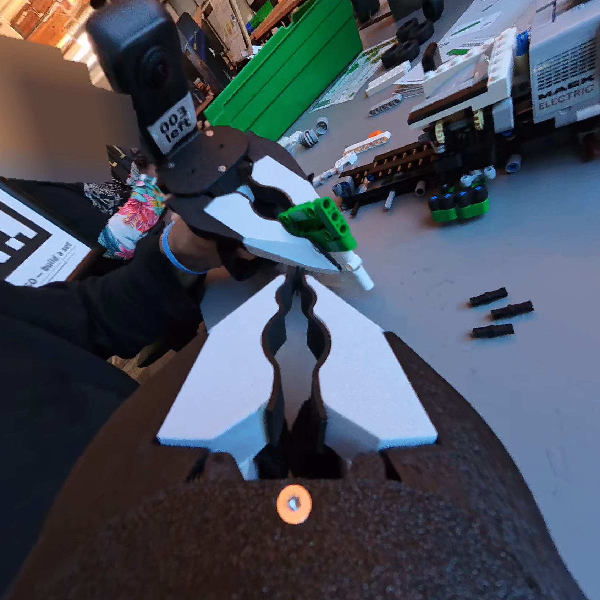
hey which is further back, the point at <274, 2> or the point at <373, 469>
The point at <274, 2>.

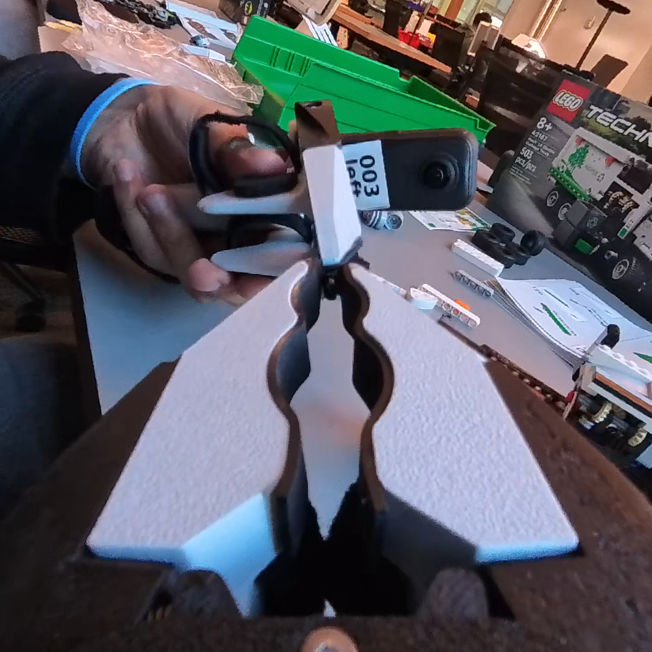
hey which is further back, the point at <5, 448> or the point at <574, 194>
The point at <574, 194>.

